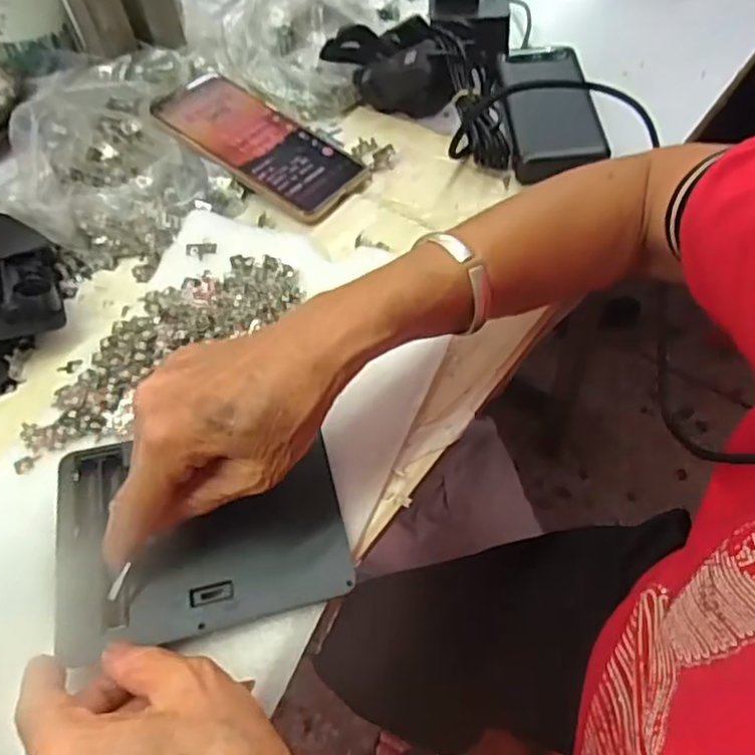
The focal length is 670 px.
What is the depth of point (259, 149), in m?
0.509
